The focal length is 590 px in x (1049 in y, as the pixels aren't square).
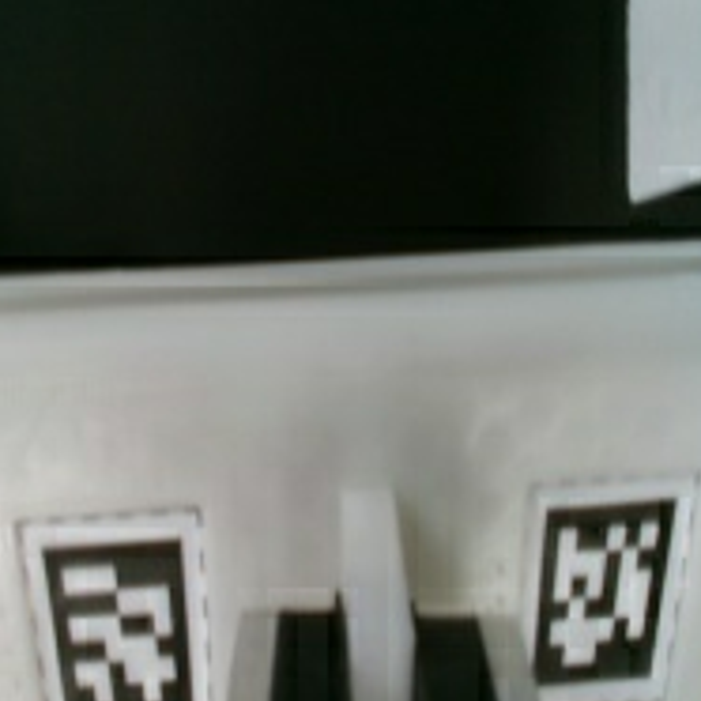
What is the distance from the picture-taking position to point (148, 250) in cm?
14.2

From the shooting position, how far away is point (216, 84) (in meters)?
0.136

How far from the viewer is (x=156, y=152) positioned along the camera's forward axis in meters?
0.138

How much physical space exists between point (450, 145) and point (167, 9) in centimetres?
6.7

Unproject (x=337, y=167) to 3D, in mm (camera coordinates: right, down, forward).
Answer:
(-3, -25, 141)

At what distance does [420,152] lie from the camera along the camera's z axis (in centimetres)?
14.2

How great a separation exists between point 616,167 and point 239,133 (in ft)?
0.297

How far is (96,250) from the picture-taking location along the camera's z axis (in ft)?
0.462

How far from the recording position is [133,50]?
13.3 cm

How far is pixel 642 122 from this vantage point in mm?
143

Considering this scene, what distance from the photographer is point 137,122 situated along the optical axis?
0.136 metres

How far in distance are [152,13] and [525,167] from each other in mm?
89

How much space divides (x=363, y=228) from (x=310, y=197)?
1.4 cm

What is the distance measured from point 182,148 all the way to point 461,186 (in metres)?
0.066

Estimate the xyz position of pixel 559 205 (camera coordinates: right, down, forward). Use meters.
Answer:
(0.051, -0.020, 0.147)

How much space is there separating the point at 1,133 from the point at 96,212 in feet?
0.073

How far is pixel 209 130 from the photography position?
0.137 meters

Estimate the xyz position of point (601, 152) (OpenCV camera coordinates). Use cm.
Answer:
(6.0, -2.7, 14.5)
